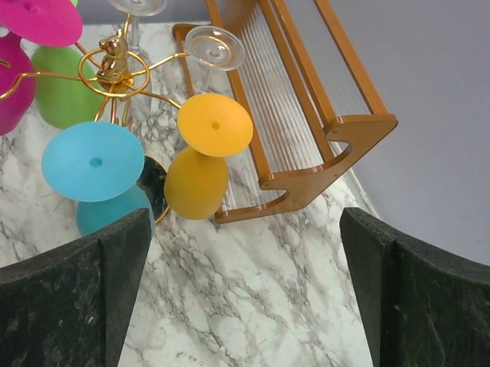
<question>left/right distance from the fingertips to the pink bowl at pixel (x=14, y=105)
1: right: 8.8 in 2: left: 8.8 in</question>
<answer>2</answer>
<question>What's the approach distance from the fingertips to the pink bowl?
1: 1.3 in 2: 2.2 in 3: 6.4 in 4: 3.7 in</question>
<answer>3</answer>
